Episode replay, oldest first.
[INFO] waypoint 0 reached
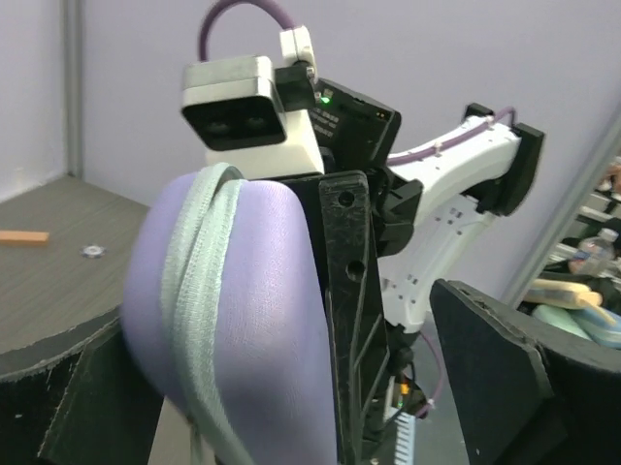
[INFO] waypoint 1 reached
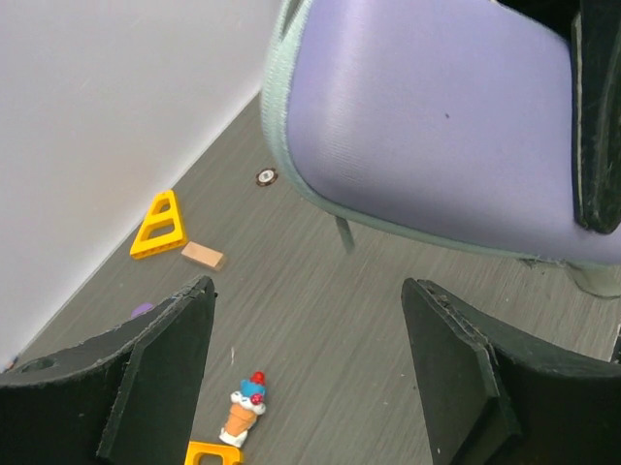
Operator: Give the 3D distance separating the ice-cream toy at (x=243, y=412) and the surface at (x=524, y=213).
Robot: 40.5 centimeters
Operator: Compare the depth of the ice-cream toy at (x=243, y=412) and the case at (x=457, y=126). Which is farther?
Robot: the ice-cream toy
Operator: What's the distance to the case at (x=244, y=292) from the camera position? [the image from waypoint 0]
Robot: 8.9 centimeters
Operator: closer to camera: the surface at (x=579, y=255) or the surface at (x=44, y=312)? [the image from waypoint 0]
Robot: the surface at (x=44, y=312)
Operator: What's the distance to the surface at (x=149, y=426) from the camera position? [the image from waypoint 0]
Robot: 11.6 centimeters
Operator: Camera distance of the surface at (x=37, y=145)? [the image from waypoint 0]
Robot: 88.6 centimeters
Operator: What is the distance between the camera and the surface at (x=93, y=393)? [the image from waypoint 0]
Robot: 8.6 centimeters
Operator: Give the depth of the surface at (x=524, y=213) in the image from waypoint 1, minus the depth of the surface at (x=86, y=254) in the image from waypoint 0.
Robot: -62.5 centimeters
